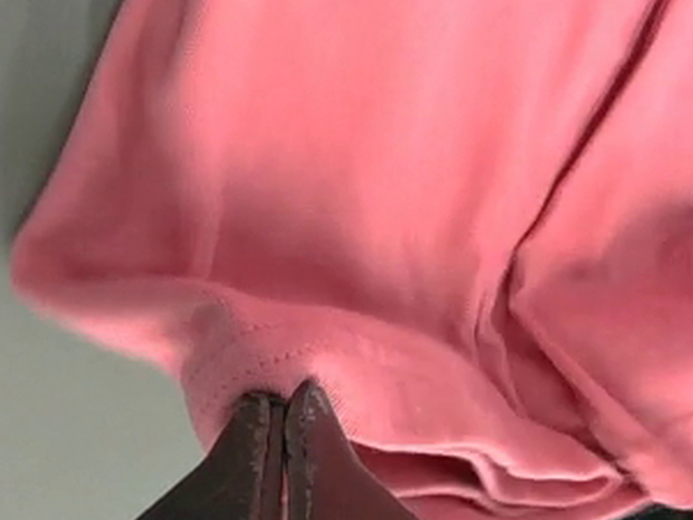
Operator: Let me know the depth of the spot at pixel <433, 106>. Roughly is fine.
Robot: 21 centimetres
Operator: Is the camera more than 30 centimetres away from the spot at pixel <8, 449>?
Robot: no
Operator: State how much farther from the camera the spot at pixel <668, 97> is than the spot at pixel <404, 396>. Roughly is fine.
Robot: 6 centimetres
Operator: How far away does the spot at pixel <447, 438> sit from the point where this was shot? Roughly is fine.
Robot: 21 centimetres
